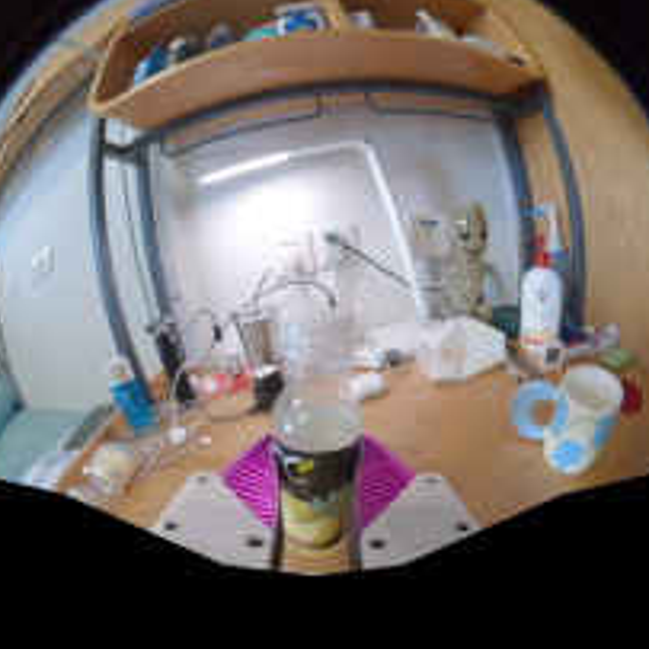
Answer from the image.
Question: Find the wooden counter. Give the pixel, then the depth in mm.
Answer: [436, 430], 293 millimeters

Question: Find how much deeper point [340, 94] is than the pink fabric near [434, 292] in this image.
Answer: No pink fabric visible.

